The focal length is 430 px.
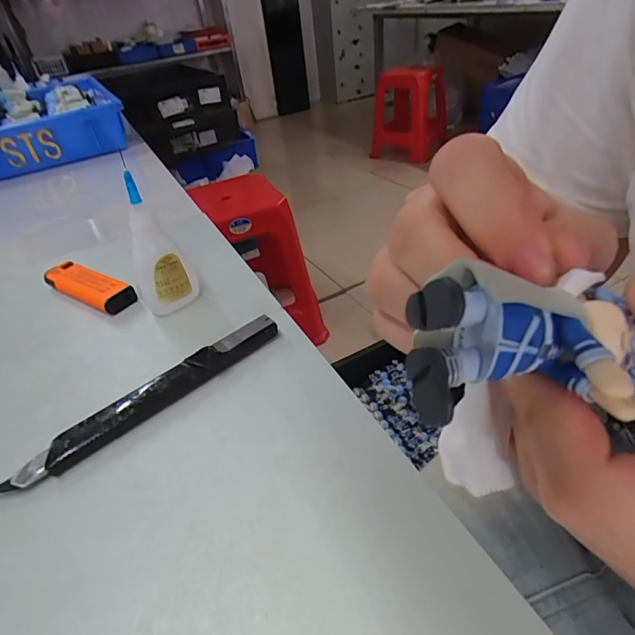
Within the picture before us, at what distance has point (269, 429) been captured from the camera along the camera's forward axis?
194 millimetres

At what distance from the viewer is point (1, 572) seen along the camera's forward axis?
0.509 ft

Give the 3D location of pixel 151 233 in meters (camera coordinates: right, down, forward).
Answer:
(-0.096, -0.049, 0.248)

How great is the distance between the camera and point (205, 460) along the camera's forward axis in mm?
184

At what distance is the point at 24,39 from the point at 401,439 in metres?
2.542

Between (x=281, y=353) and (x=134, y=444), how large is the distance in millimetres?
83

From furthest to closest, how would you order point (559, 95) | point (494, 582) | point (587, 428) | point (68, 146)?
point (68, 146)
point (559, 95)
point (494, 582)
point (587, 428)

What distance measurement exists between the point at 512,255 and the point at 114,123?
0.605 meters

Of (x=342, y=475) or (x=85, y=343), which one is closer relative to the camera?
(x=342, y=475)

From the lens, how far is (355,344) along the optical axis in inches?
53.50

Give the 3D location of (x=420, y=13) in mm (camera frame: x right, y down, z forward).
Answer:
(543, -1601, 2249)

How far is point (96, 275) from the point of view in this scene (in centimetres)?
29.6

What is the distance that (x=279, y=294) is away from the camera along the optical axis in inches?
50.47

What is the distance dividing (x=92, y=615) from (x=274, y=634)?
0.061 meters

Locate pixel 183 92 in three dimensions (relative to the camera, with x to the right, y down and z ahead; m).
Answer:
(-0.439, -0.735, 1.399)

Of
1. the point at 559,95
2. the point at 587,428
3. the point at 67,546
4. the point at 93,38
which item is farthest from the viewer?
the point at 93,38

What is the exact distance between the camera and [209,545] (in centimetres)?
15.5

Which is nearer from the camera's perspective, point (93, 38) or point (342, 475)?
point (342, 475)

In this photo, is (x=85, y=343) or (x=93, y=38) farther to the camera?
(x=93, y=38)

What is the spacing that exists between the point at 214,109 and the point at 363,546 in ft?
5.110

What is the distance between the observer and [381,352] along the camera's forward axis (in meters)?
1.133

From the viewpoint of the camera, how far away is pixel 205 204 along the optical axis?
3.781 feet

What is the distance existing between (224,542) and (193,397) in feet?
0.249
